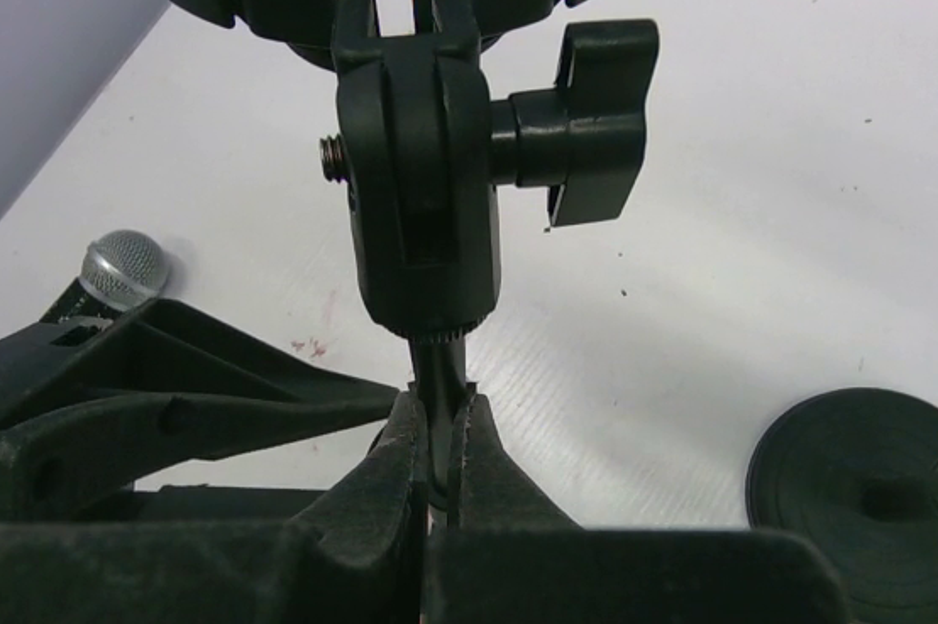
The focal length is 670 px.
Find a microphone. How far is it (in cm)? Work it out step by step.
Pixel: (124, 268)
Edges: (47, 311), (161, 249)
Size in the image = sqrt((161 - 47)^2 + (311 - 249)^2) = 130 px
Physical size: about 8.5 cm
Depth = focal length * physical size / size in the image = 670 * 8.5 / 130 = 43.8 cm
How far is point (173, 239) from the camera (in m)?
0.472
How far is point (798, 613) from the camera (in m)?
0.031
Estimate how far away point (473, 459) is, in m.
0.104
